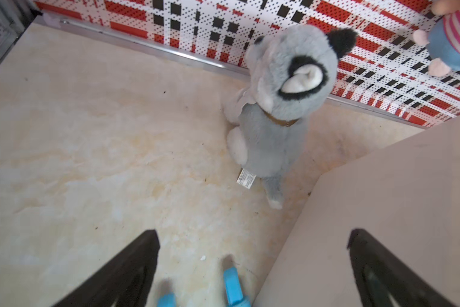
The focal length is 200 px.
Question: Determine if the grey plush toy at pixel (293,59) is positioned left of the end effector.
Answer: No.

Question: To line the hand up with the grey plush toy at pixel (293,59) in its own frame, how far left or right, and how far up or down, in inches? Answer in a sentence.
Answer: Aligning the claw with the grey plush toy at pixel (293,59) in the gripper's frame takes 1.7 inches to the right and 2.0 inches up.

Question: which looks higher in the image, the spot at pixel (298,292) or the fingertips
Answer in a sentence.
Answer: In the image, the fingertips appear higher than the spot at pixel (298,292).

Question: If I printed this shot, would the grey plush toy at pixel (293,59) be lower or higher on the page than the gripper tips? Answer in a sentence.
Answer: In the shot, the grey plush toy at pixel (293,59) appears higher than the gripper tips.

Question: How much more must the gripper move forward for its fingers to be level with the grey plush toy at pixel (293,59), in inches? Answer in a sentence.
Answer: The approach depth from the fingertips to the grey plush toy at pixel (293,59) is about 6.2 inches.

